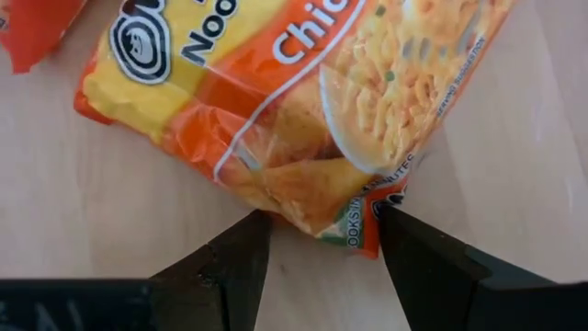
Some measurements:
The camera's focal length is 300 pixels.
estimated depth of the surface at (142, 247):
4.3 in
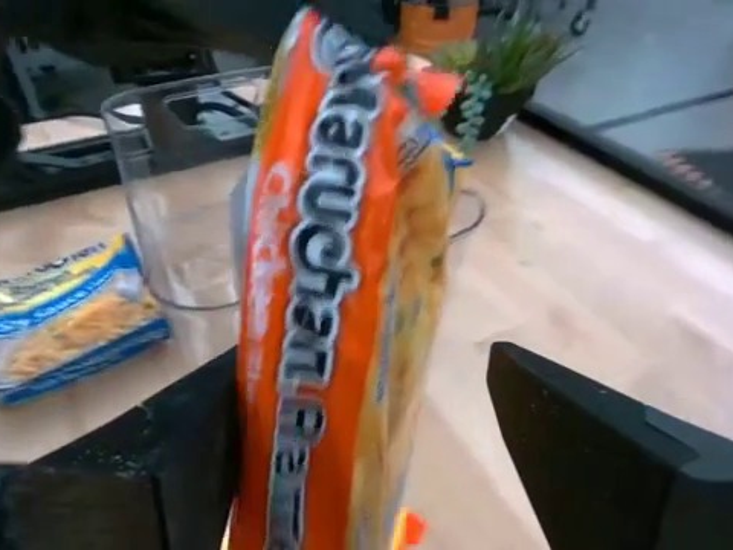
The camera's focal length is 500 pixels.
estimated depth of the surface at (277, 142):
3.0 in
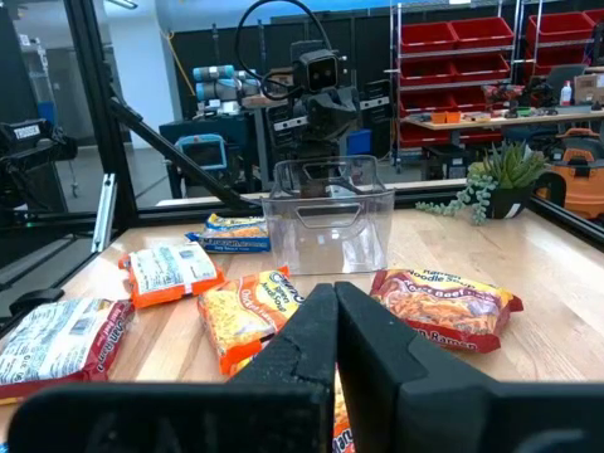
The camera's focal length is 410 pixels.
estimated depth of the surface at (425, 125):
117.7 in
